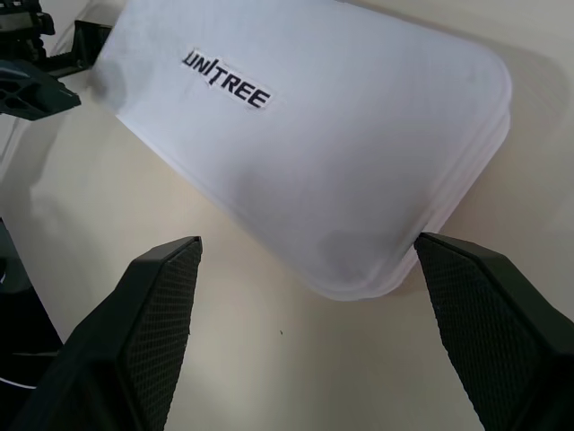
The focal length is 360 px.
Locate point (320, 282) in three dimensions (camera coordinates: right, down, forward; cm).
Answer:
(1.2, 2.1, 11.0)

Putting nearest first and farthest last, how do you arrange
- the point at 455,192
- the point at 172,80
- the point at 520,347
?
1. the point at 520,347
2. the point at 455,192
3. the point at 172,80

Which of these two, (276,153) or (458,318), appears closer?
(458,318)

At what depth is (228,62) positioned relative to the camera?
6.09 inches

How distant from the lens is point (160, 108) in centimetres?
18.3

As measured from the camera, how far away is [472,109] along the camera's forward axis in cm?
10.4

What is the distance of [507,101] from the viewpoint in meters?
0.101

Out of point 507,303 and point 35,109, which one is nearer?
point 507,303

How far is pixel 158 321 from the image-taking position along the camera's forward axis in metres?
0.068

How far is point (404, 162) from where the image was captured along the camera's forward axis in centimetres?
10.2

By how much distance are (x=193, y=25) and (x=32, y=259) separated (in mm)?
235

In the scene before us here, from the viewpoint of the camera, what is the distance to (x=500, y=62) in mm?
105

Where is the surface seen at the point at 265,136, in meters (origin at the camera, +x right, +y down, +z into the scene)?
(-0.006, -0.030, 0.136)

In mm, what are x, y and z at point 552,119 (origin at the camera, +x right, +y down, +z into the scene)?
(80, -28, 104)

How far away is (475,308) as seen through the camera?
2.83 inches

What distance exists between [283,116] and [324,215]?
0.144 feet

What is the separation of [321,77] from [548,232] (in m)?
0.086

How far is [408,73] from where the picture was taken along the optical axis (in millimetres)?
113

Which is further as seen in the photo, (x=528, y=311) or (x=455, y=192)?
(x=455, y=192)

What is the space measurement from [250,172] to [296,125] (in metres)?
0.026

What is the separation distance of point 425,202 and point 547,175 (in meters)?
0.038

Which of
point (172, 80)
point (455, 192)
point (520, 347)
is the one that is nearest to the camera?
point (520, 347)

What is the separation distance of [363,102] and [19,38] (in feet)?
0.670
